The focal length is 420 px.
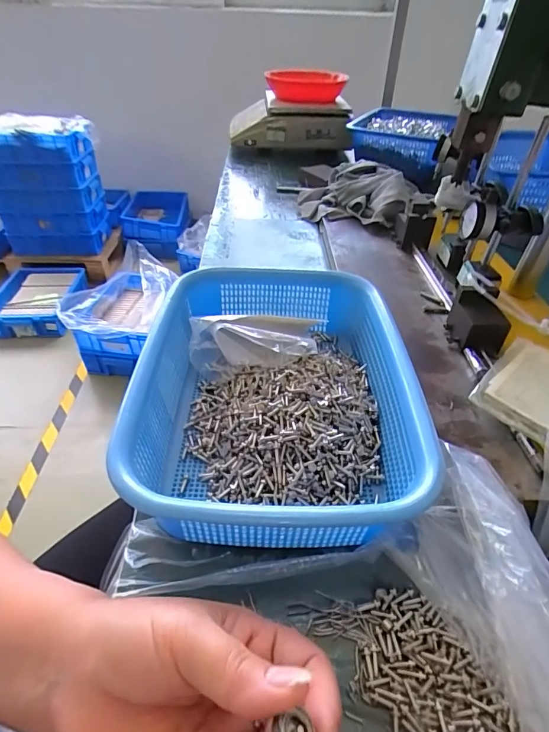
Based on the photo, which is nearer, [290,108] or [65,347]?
[290,108]

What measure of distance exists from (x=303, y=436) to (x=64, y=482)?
1.165m

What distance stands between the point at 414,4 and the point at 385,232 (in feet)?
2.377

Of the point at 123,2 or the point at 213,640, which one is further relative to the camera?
the point at 123,2

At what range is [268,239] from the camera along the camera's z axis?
69.9 centimetres

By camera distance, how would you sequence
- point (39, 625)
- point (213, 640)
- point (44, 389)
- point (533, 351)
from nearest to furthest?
1. point (213, 640)
2. point (39, 625)
3. point (533, 351)
4. point (44, 389)

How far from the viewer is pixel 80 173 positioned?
6.702 feet

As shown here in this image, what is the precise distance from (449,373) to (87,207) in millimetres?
2184

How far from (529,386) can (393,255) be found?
11.96 inches

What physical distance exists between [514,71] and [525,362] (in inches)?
9.81

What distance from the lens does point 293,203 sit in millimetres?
826

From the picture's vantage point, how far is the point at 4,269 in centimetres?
208.2

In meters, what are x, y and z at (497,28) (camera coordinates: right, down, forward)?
(0.181, -0.274, 0.337)

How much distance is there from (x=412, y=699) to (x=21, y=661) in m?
0.202

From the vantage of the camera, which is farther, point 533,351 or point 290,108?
point 290,108

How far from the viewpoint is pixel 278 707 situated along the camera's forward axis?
0.159 m

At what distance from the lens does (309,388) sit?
1.132ft

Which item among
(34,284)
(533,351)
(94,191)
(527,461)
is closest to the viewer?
(527,461)

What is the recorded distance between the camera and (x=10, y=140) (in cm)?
196.0

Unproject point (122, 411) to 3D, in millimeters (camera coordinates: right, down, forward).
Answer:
(-102, 31, 280)

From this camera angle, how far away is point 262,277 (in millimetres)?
448

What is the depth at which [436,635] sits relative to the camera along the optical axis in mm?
243

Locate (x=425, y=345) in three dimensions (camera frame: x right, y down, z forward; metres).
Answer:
(0.160, -0.022, 0.440)
